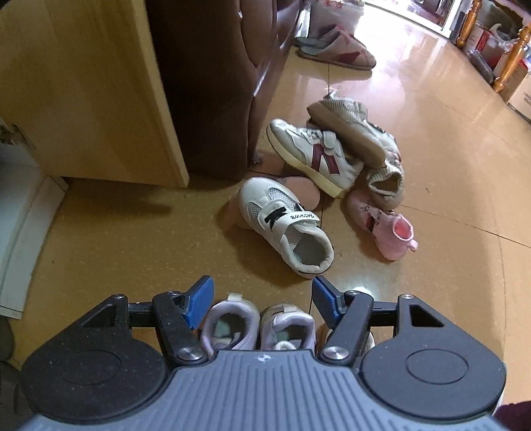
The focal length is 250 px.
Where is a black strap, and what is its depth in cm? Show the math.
Position in the image: (275, 216)
Opposite edges: (268, 223), (283, 207)
Size in the image = √((283 − 268)² + (223 − 207)²) = 22 px
Actual size ≈ 2.7 cm
Depth = focal length × actual size / size in the image = 250 × 2.7 / 22 = 30.7 cm
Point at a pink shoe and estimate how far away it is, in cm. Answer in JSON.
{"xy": [385, 225], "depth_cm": 33.3}
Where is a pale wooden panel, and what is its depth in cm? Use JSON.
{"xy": [83, 93], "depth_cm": 17.1}
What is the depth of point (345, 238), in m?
0.374
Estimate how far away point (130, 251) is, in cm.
34.6
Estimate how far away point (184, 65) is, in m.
0.196
